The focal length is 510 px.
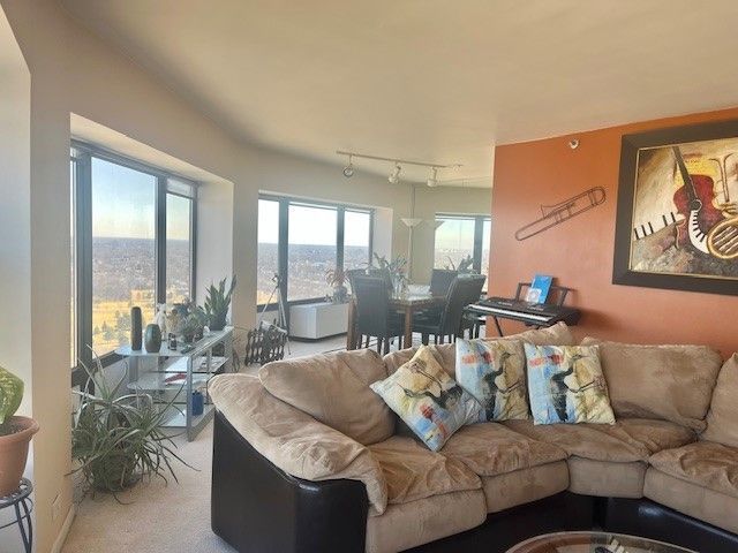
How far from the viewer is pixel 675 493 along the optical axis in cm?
222

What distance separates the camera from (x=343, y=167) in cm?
680

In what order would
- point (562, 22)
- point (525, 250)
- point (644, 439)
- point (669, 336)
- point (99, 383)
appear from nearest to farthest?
point (562, 22)
point (644, 439)
point (99, 383)
point (669, 336)
point (525, 250)

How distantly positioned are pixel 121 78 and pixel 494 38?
1.99 metres

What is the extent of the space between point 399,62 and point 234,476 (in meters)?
2.19

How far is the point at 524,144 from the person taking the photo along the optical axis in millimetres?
4633

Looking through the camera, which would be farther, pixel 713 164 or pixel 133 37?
pixel 713 164

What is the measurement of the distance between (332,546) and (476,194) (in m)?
7.17

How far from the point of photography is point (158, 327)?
3.43 m

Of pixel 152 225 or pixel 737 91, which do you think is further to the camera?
pixel 152 225

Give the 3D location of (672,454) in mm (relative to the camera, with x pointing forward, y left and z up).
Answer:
(2336, -1398, -820)

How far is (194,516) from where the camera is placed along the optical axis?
250 centimetres

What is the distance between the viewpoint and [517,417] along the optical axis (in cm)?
274

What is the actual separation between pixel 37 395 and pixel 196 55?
187cm

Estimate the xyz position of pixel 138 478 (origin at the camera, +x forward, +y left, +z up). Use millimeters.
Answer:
(2783, 1261, -1109)

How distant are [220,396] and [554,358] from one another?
180 centimetres

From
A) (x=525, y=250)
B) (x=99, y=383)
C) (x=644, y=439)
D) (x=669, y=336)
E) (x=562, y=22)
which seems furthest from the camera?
(x=525, y=250)

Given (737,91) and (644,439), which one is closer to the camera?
(644,439)

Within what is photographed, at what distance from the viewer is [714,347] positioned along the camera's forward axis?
3469mm

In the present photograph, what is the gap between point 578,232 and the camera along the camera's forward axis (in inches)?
168

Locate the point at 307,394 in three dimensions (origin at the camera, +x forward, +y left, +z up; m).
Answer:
(2.25, 0.27, -0.52)

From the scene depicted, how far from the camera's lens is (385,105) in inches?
140

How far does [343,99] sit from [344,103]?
0.27 feet
